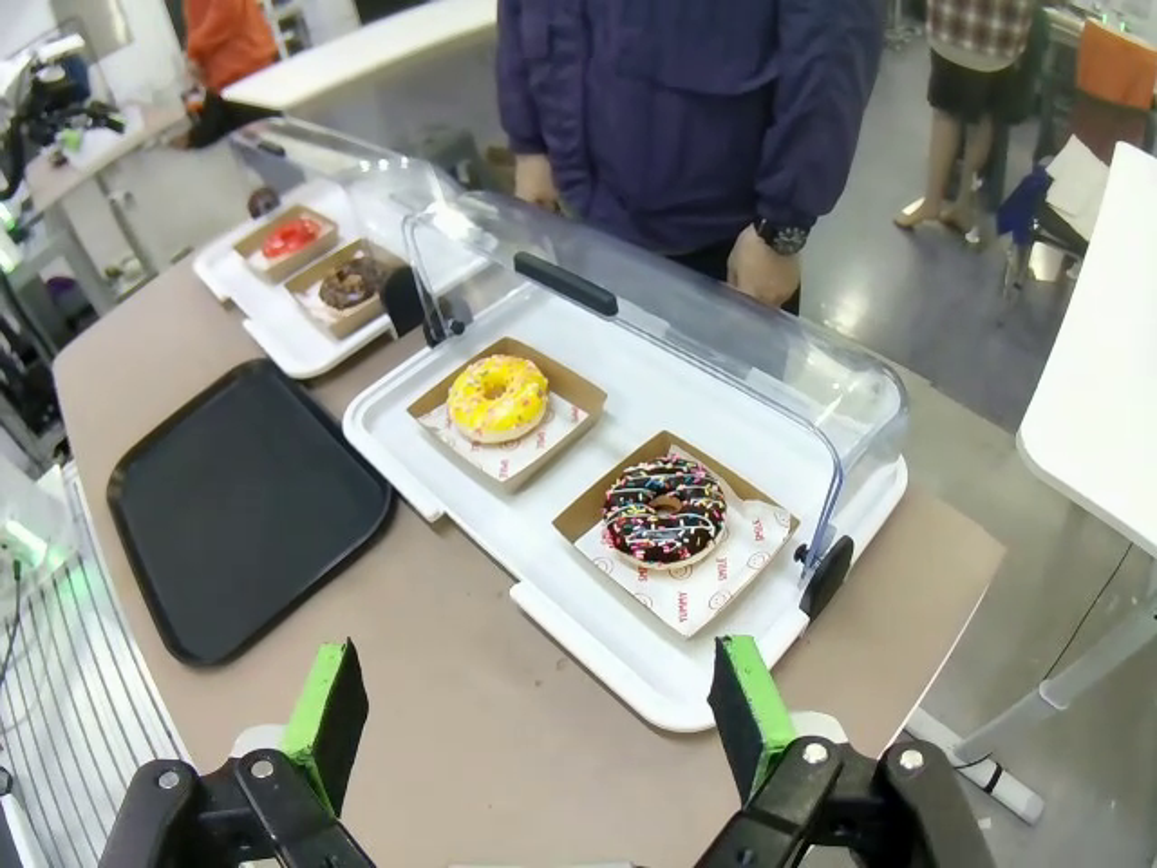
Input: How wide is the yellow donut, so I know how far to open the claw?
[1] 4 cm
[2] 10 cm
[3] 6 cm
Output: 2
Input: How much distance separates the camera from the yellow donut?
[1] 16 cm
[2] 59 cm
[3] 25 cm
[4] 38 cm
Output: 2
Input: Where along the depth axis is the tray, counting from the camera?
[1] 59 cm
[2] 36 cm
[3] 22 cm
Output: 1
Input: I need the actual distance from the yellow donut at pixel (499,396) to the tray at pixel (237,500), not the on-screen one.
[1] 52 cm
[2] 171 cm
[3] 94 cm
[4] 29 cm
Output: 4
